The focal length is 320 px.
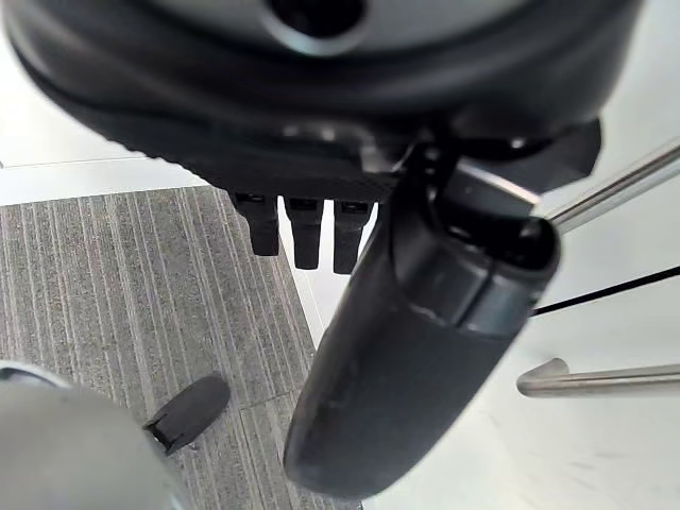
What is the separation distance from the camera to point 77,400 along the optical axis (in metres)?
0.199

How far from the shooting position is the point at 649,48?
0.098 m

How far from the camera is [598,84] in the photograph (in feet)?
0.150

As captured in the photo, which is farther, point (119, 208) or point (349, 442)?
point (119, 208)

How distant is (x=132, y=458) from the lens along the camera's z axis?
0.199 m

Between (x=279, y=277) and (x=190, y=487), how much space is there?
1.237ft

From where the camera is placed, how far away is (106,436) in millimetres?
195

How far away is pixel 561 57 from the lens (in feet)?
0.137

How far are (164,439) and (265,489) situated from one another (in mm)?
186

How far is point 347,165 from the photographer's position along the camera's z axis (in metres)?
0.061

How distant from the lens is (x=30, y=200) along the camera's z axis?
0.565 meters

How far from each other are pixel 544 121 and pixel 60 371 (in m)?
0.701

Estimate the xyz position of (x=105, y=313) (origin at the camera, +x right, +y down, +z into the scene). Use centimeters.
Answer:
(-42.5, 7.9, 55.2)

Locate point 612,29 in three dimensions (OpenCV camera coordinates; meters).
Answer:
(0.033, -0.031, 0.041)

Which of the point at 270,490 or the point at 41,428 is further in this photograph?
the point at 270,490

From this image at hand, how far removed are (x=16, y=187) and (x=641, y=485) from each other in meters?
0.819

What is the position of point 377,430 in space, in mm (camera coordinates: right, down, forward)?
(4, 32, 64)

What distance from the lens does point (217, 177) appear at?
3.07 inches

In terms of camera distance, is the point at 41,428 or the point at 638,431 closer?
the point at 638,431

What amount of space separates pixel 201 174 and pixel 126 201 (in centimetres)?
68.5

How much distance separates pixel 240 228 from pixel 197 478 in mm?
447

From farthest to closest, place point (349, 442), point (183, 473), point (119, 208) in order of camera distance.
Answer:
point (119, 208), point (183, 473), point (349, 442)

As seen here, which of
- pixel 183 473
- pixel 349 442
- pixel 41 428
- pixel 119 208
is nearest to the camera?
pixel 349 442
